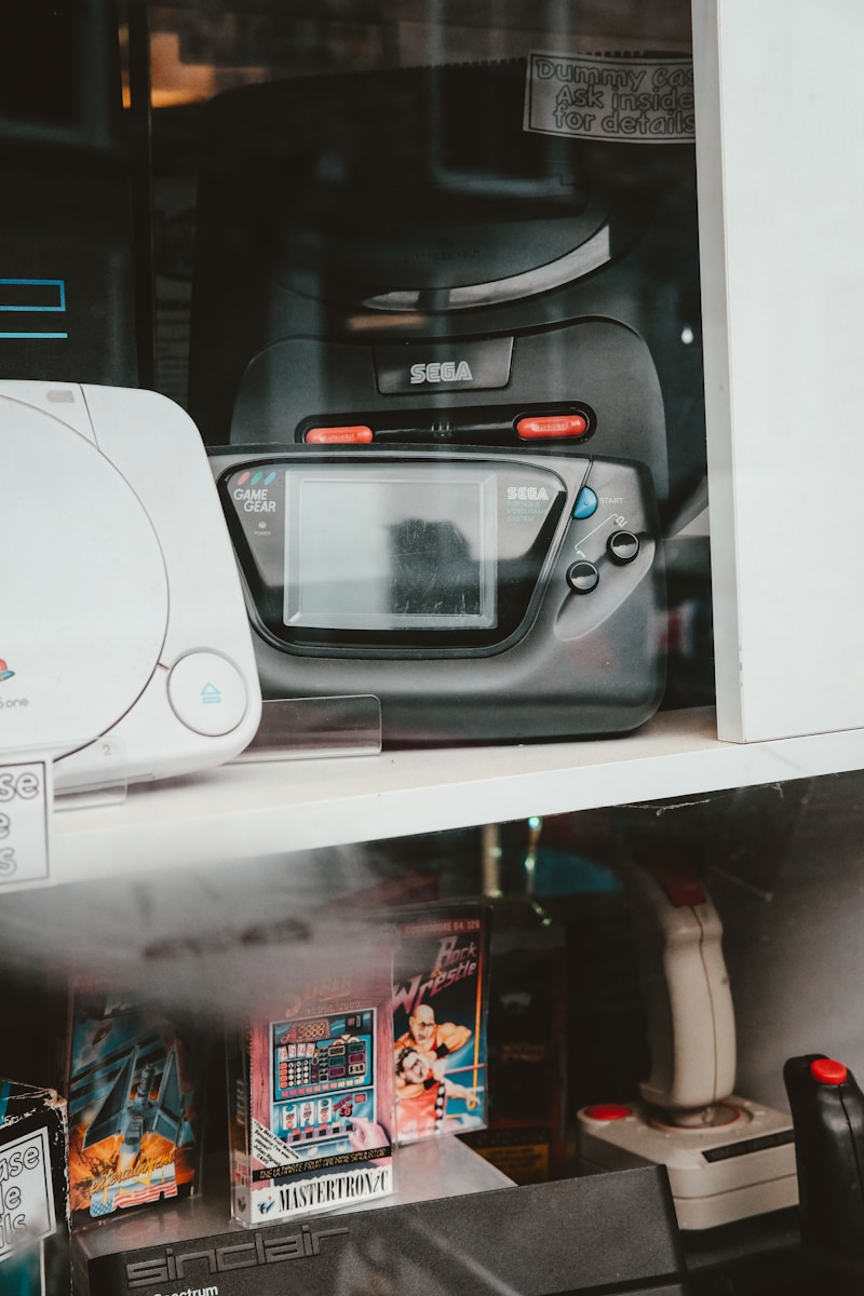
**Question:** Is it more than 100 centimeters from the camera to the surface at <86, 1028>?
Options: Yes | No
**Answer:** No

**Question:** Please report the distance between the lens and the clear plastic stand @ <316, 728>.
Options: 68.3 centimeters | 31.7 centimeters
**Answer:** 68.3 centimeters

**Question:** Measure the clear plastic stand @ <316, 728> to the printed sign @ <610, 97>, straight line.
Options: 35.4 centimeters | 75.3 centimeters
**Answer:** 35.4 centimeters

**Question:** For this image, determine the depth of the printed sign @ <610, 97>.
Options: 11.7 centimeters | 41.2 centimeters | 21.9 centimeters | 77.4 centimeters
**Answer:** 77.4 centimeters

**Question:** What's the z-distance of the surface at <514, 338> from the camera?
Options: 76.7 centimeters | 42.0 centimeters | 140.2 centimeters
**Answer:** 76.7 centimeters

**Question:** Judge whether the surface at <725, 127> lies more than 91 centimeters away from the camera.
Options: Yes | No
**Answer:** No

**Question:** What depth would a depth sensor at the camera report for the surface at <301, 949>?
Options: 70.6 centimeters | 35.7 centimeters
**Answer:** 70.6 centimeters

